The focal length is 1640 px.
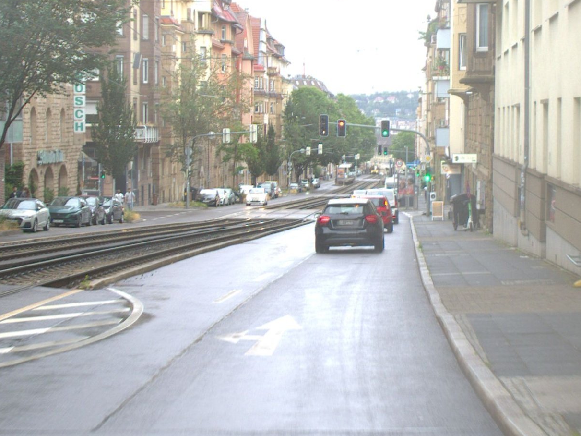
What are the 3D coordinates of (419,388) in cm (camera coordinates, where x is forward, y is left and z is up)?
(1192, -94, -122)

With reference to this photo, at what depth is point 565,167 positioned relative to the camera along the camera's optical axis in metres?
30.5

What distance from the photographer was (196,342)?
15572 millimetres

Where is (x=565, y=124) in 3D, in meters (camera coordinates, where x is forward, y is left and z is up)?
(30.54, -5.10, 1.73)

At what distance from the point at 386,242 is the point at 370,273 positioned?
14671mm

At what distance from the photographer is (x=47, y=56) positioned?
2371 inches

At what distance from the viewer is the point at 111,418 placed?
10378 mm

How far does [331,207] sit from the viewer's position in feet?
148

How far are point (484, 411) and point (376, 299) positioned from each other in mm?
10983

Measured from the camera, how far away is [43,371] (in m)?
13.3

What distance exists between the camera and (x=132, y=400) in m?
11.3

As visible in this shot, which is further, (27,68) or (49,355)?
(27,68)

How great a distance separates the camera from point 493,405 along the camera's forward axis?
1079 centimetres

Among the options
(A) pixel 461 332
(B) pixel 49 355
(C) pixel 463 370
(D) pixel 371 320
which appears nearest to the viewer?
(C) pixel 463 370

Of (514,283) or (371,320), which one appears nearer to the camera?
(371,320)

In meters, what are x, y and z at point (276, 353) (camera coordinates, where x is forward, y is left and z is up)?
(14.46, 0.13, -1.18)

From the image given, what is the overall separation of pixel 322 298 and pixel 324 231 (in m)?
20.8

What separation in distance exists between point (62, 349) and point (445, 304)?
282 inches

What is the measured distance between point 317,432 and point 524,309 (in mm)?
8681

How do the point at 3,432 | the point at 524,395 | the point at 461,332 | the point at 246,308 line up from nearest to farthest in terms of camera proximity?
the point at 3,432 → the point at 524,395 → the point at 461,332 → the point at 246,308

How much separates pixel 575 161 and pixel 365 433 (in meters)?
20.2

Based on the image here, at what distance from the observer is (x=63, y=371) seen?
13.0m
